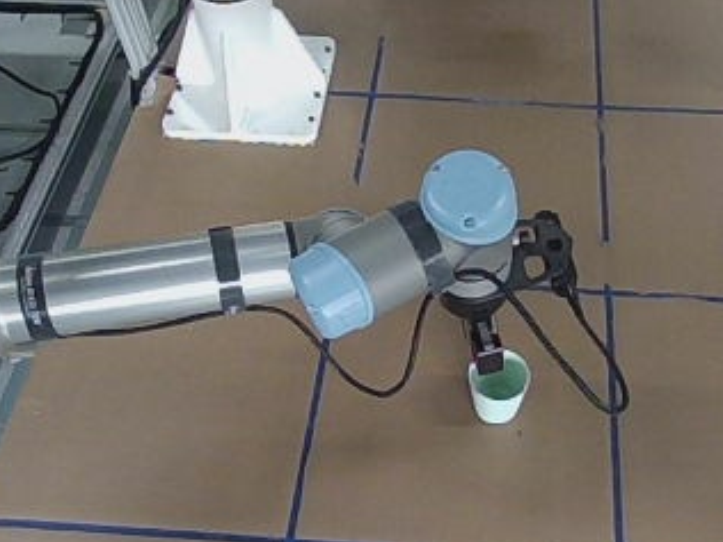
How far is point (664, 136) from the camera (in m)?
1.43
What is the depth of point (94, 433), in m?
1.11
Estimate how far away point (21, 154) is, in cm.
241.4
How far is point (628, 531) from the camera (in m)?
1.03
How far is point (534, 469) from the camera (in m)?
1.08
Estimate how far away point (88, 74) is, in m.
2.60
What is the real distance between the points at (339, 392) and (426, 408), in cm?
12.0
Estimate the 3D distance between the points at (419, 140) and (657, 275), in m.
0.46
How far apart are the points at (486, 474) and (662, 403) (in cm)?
26.0
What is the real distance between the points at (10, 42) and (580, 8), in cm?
196.6
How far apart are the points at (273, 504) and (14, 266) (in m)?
0.46
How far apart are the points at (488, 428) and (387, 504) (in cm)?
16.6
